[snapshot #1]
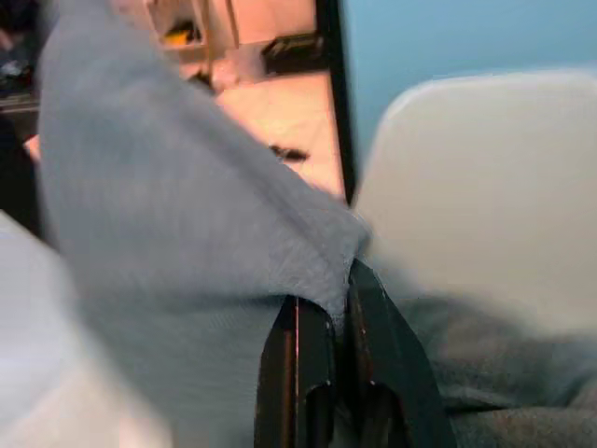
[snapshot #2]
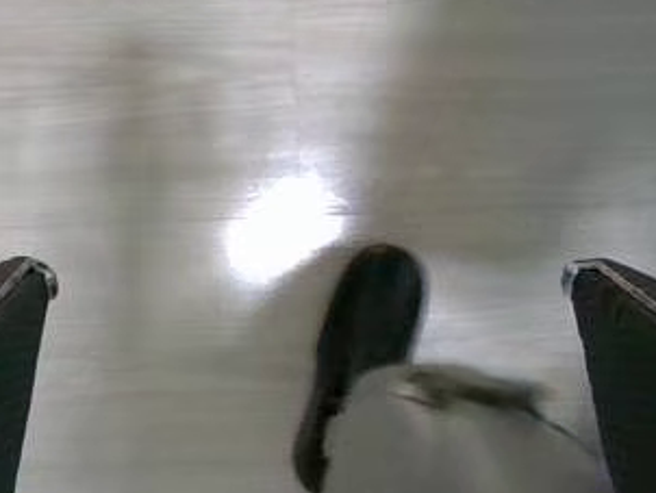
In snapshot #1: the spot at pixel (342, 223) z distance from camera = 0.091 m
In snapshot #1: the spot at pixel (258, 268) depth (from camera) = 0.098 m
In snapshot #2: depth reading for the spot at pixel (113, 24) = 0.695 m
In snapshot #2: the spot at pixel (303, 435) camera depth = 0.727 m
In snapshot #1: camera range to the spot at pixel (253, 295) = 0.101 m
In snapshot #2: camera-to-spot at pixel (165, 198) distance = 0.713 m
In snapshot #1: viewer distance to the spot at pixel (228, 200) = 0.106 m
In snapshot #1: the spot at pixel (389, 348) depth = 0.072 m
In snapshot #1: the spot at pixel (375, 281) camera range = 0.086 m
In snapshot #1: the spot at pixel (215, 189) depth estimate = 0.110 m
